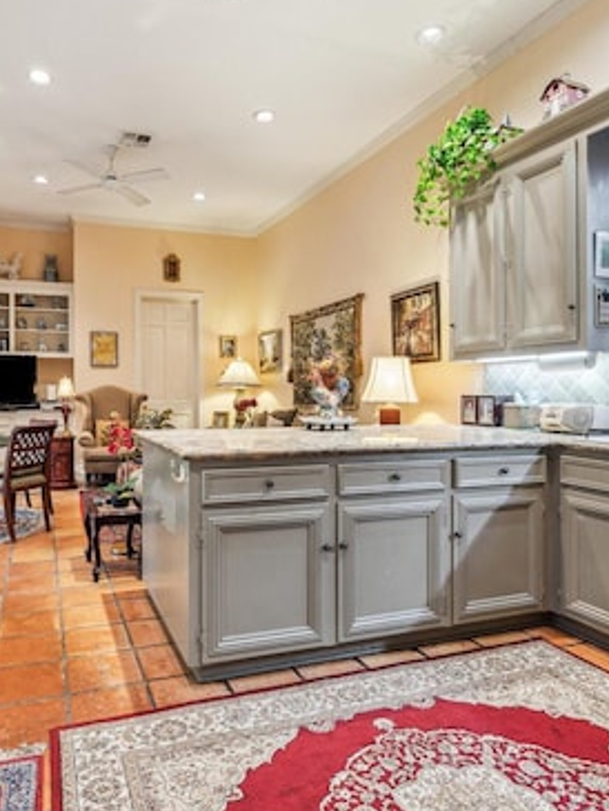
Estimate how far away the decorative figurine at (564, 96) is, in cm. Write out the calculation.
Edges: (541, 115), (589, 89)
Real size ≈ 28.0 cm
Apparent size = √((589 - 541)² + (115 - 89)²) = 55 px
Focal length ≈ 580 px
Distance from the camera = focal length × real size / apparent size = 580 × 28.0 / 55 = 295.3 cm
